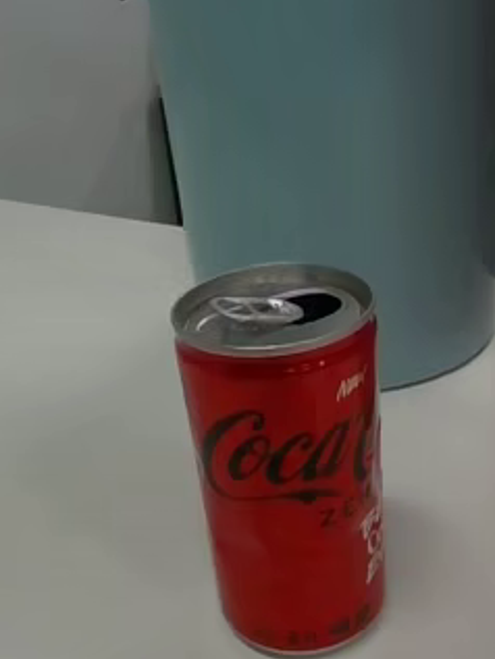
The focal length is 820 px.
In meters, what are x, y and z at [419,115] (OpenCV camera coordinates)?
(0.064, -0.080, 0.308)

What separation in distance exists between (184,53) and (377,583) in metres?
0.212

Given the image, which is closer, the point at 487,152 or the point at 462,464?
the point at 462,464

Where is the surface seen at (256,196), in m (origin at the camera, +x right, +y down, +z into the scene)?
(0.004, -0.053, 0.331)

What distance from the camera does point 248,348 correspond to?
191mm

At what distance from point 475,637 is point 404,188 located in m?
0.170

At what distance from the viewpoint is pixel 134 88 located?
6.176ft

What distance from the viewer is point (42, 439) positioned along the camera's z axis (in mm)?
357

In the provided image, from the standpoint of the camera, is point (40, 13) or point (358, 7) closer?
point (358, 7)

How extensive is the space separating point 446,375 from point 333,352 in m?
0.192

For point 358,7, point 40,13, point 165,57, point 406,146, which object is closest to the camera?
point 358,7

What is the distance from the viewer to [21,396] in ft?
1.296

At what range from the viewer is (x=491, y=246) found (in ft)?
1.198

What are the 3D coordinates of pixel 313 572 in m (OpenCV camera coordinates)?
(0.018, 0.065, 0.216)

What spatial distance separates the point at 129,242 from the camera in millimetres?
577

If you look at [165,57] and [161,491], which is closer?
[161,491]

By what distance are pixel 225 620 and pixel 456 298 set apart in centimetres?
17.7

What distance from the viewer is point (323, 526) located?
21.0cm

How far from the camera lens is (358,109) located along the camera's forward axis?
304 millimetres

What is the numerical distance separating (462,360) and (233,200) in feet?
0.420

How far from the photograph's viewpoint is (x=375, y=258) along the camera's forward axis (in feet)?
1.091

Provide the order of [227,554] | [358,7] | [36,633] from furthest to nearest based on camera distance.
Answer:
[358,7]
[36,633]
[227,554]

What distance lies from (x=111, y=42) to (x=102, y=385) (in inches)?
61.60
